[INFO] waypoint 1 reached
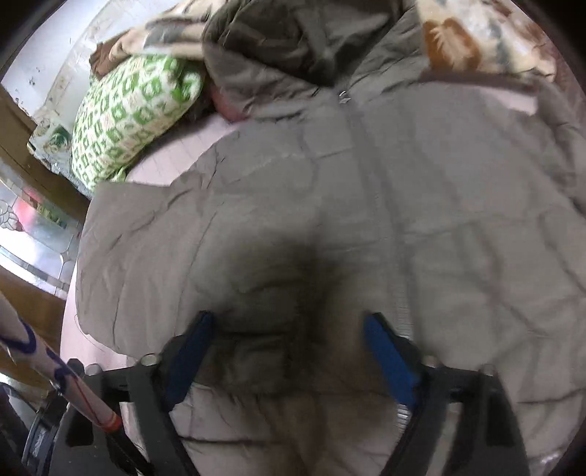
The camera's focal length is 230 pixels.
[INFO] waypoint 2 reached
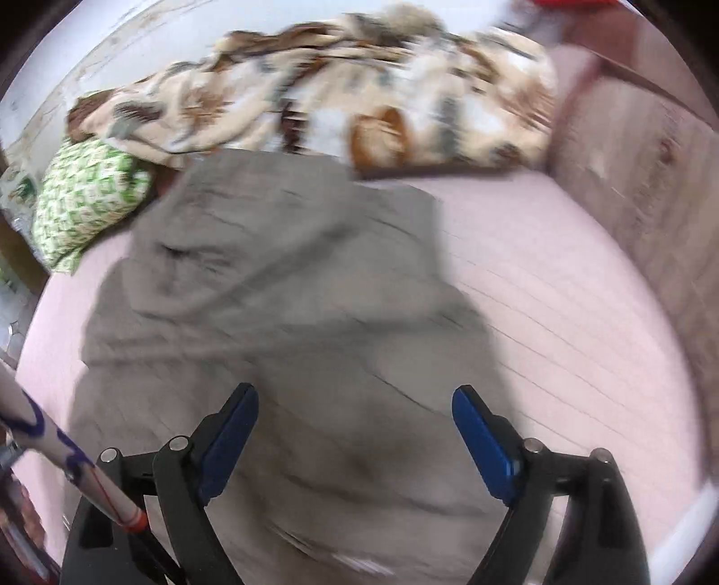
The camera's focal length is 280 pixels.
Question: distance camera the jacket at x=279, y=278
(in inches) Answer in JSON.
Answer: {"answer_in": 7.6}

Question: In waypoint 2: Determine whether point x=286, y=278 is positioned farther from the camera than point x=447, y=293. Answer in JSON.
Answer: {"answer": false}

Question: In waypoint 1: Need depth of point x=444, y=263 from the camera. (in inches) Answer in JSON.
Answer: {"answer_in": 4.9}

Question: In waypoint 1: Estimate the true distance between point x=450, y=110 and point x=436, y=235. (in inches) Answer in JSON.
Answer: {"answer_in": 7.0}

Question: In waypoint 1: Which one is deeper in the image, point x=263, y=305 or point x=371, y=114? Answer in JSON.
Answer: {"answer": "point x=371, y=114"}

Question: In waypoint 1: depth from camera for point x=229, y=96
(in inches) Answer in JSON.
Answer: {"answer_in": 10.2}

